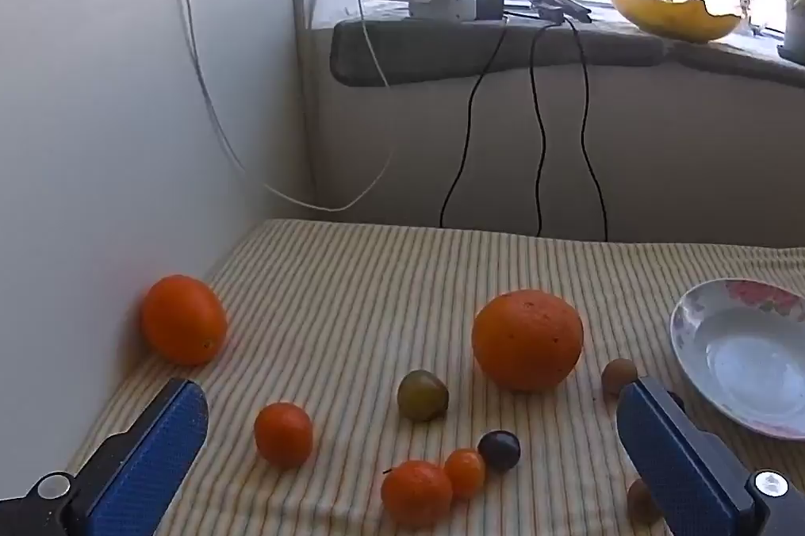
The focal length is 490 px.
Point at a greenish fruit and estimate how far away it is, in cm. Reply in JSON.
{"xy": [423, 395], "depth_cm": 28.5}
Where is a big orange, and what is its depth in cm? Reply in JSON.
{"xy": [528, 339], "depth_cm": 28.4}
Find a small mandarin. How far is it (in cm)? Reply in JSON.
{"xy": [282, 434], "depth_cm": 24.7}
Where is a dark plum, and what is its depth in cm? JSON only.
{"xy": [499, 450], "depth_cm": 25.0}
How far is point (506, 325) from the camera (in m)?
0.292
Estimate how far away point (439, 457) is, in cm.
26.4
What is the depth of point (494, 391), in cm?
31.3
